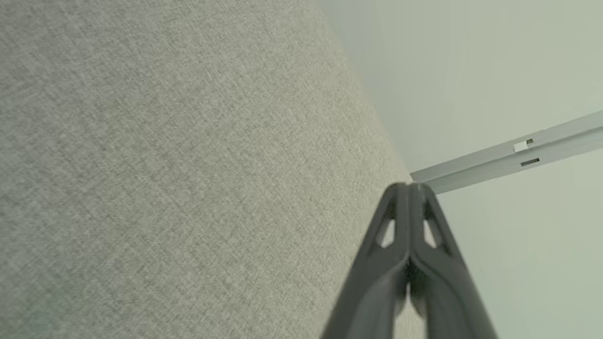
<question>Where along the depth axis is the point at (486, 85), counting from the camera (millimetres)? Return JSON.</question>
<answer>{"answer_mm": 653}</answer>
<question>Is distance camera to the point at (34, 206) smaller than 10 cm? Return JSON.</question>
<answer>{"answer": false}</answer>
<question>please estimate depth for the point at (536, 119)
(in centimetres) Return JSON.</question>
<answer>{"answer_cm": 65.0}</answer>
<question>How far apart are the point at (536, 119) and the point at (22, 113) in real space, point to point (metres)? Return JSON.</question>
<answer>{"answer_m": 0.716}</answer>
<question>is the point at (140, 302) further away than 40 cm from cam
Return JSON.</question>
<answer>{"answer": false}</answer>
